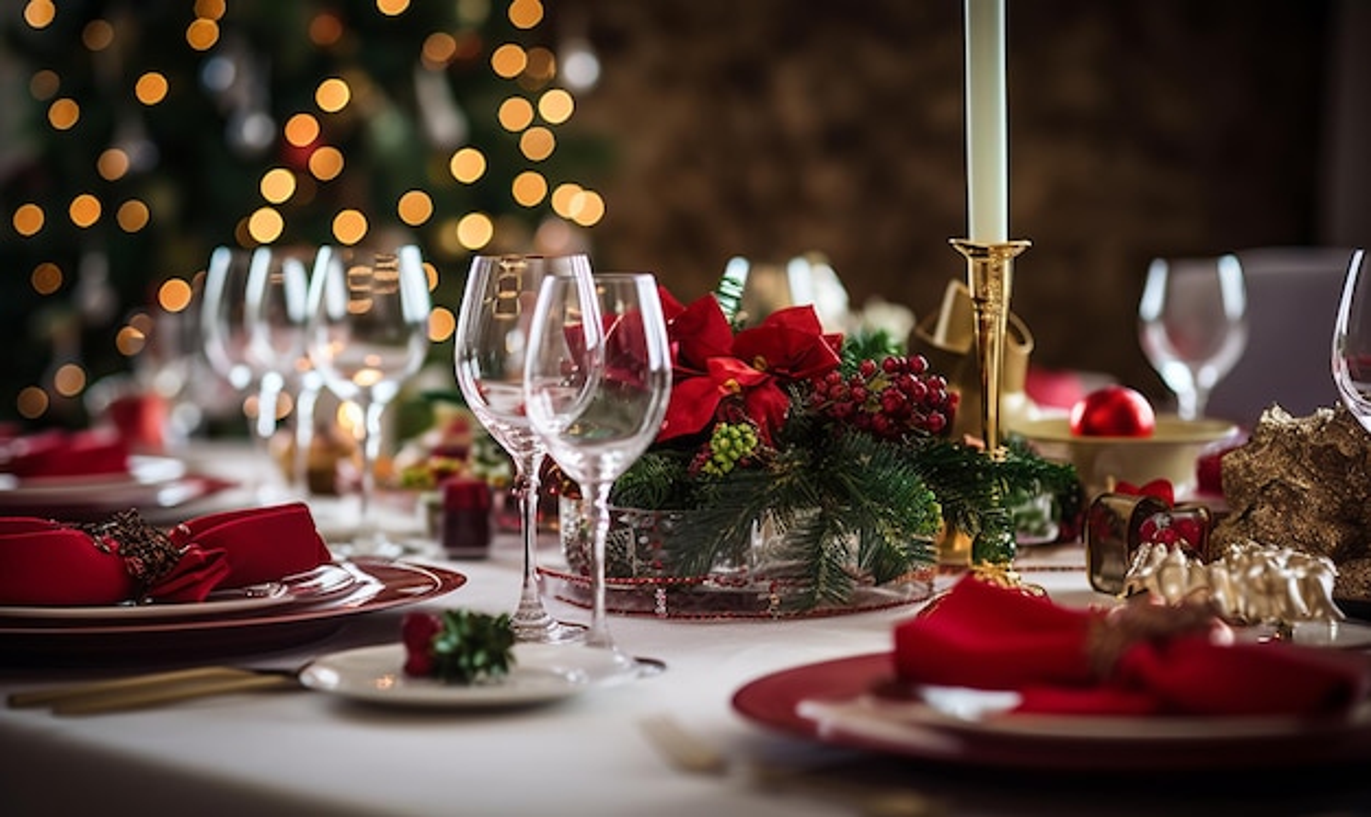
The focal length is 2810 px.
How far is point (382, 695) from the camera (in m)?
1.44
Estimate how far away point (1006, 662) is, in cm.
139.3
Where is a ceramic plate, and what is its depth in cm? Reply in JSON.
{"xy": [432, 693], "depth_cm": 144.4}
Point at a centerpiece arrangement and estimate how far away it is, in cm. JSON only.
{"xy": [802, 467], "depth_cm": 175.1}
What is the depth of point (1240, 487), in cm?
179.3
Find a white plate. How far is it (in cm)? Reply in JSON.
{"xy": [1067, 726], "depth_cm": 131.1}
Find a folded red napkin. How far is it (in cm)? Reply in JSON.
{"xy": [1118, 660], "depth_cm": 137.5}
